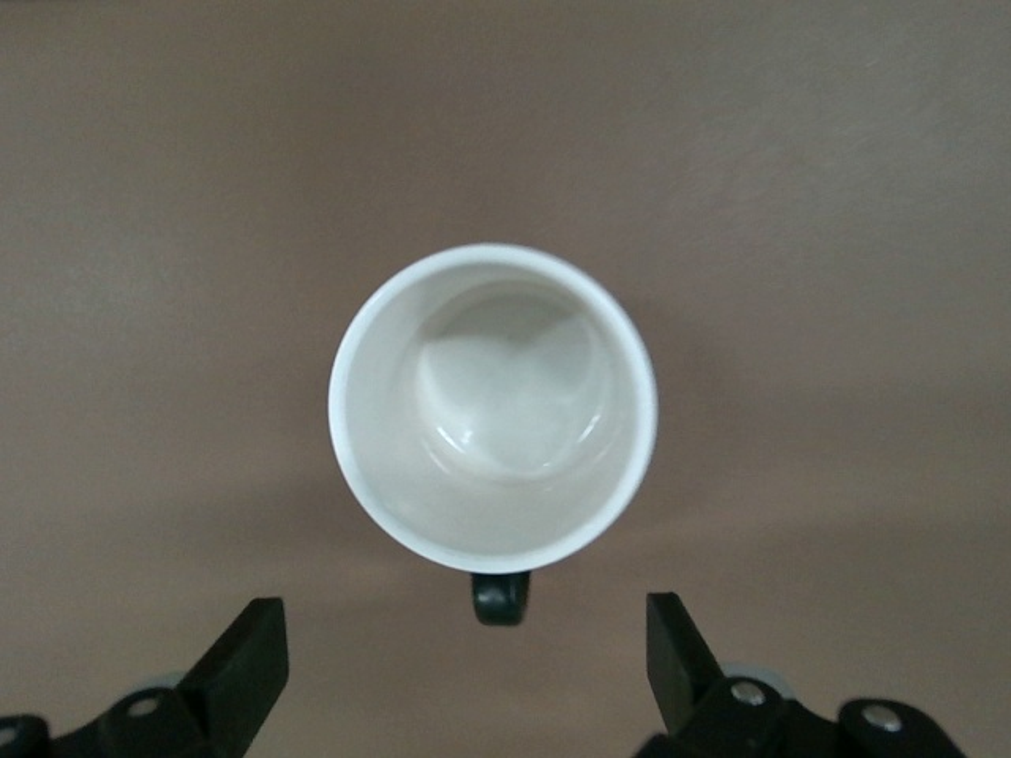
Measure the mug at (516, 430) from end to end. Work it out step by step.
Actual span ≈ 10.2 cm
Edge pixels: (369, 298), (615, 519)
Apparent span = sqrt((615 - 369)^2 + (519 - 298)^2) = 331 px
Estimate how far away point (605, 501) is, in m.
0.194
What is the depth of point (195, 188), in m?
0.257
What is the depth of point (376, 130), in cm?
24.7
